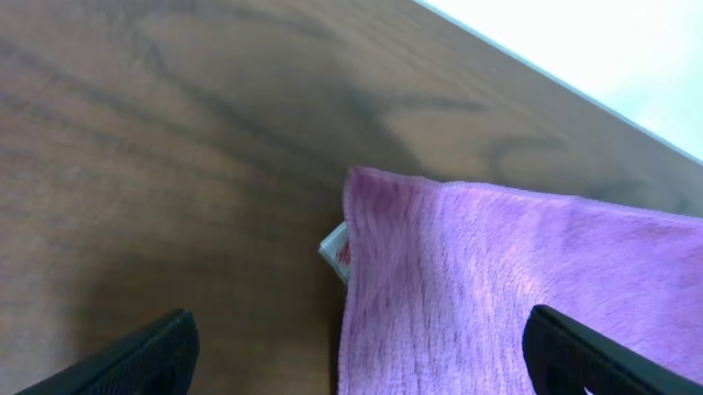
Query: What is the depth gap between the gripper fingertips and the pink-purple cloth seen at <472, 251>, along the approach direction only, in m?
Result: ~0.084 m
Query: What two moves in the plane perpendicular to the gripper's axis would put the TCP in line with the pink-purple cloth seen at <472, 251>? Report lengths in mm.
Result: 62 mm right, 35 mm down
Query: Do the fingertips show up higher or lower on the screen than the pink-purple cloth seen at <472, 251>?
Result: lower
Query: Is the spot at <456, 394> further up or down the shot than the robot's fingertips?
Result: down
